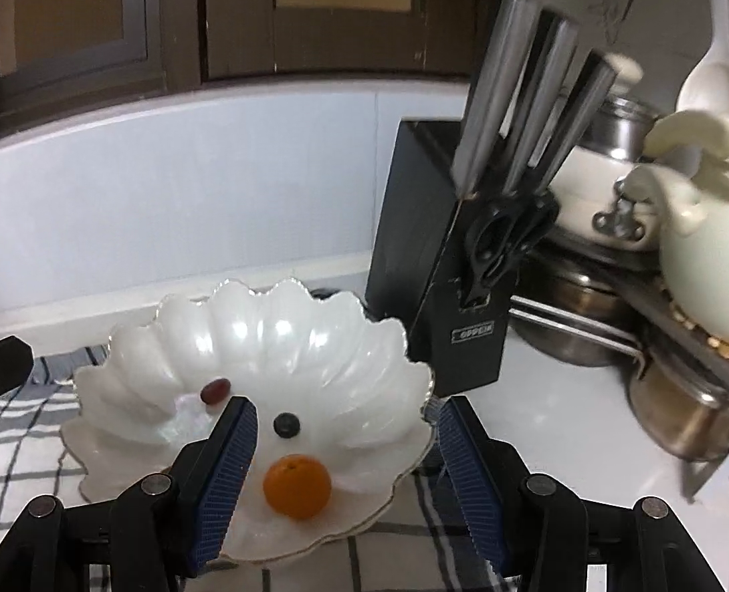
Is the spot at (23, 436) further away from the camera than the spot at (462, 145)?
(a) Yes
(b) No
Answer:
a
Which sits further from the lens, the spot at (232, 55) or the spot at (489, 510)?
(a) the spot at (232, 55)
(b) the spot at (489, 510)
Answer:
a
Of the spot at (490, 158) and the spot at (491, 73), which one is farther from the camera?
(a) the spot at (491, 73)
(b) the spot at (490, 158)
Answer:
b
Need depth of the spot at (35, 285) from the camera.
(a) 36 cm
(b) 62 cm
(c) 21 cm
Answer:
a
